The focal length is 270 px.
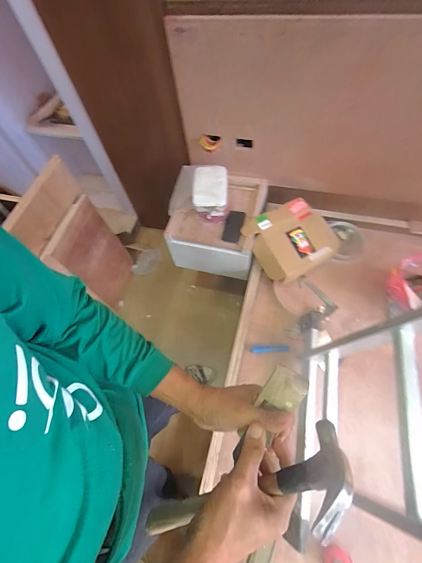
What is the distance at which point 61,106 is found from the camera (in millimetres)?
1294

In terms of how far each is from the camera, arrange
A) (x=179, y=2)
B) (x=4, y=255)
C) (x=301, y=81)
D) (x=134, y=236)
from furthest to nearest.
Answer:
(x=134, y=236) → (x=301, y=81) → (x=179, y=2) → (x=4, y=255)

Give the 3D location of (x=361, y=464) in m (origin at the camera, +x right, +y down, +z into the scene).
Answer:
(0.467, 0.567, 0.827)

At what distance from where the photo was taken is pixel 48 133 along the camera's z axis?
151.5 cm

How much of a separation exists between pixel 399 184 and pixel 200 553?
1324 mm

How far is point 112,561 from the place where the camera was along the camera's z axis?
1.016 feet

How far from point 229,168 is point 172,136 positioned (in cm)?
38.2

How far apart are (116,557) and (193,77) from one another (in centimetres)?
125.1

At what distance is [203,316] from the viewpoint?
1508 mm

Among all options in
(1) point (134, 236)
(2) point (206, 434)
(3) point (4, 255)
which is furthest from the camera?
(1) point (134, 236)

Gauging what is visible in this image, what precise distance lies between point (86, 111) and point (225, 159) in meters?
0.731

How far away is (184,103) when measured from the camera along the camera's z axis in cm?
109.4

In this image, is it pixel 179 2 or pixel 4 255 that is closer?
pixel 4 255

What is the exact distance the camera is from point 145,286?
1.602m

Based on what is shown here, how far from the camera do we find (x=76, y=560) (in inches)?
9.68

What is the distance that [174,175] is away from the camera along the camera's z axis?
1.587 meters

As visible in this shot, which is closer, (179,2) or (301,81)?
(179,2)

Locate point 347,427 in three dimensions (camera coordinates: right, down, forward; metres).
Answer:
(0.462, 0.492, 0.900)

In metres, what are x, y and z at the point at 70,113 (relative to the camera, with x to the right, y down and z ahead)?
(-0.689, -0.819, 1.304)

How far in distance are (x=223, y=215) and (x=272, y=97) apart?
1.474 ft

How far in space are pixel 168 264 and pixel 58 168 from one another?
0.788 metres

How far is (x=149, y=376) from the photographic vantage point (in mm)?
392
